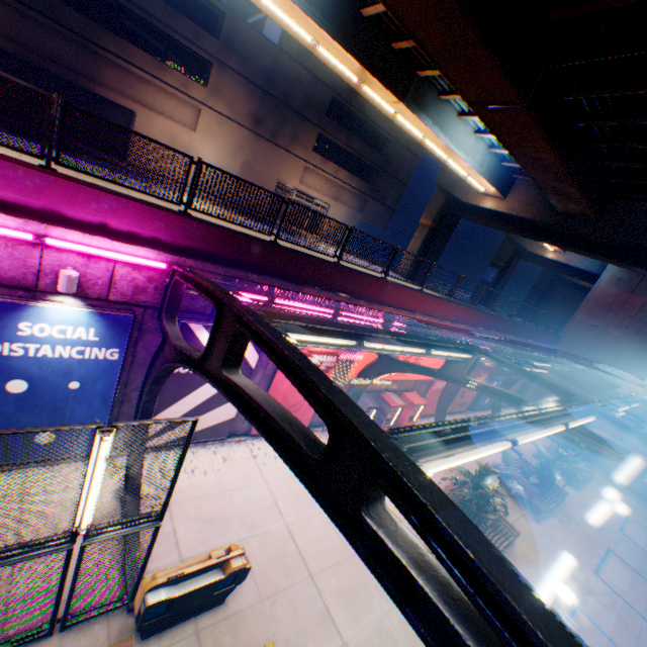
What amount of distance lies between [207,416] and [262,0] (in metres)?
13.7

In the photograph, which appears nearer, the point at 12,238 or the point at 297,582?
the point at 12,238

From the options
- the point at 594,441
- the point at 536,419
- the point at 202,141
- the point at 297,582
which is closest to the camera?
the point at 536,419

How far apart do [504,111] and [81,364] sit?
14806 millimetres

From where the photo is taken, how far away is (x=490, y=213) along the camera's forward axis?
23.2m

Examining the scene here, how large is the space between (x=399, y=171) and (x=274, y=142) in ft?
49.7

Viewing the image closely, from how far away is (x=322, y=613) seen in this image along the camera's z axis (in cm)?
787

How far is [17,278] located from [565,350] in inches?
1285

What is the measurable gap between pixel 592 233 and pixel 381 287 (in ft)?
46.2

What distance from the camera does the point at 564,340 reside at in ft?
86.7

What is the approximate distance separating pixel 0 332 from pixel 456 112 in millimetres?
19118

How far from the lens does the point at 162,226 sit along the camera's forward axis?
721 centimetres

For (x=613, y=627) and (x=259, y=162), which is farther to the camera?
(x=259, y=162)

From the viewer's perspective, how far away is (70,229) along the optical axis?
622 cm

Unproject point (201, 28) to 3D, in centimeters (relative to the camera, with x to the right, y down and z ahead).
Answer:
(-837, -2025, 2223)

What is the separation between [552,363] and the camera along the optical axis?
1356cm

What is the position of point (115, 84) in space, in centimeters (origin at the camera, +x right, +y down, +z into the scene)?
(-1334, -1535, 2077)

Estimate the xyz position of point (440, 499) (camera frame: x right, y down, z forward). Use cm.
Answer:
(76, 115, 210)

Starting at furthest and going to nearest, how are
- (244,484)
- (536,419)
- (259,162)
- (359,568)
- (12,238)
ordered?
(259,162)
(244,484)
(359,568)
(12,238)
(536,419)

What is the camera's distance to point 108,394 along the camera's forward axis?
829cm

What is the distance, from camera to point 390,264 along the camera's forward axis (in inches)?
487

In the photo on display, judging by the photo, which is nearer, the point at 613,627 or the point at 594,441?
the point at 594,441

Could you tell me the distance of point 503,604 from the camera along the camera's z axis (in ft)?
5.35
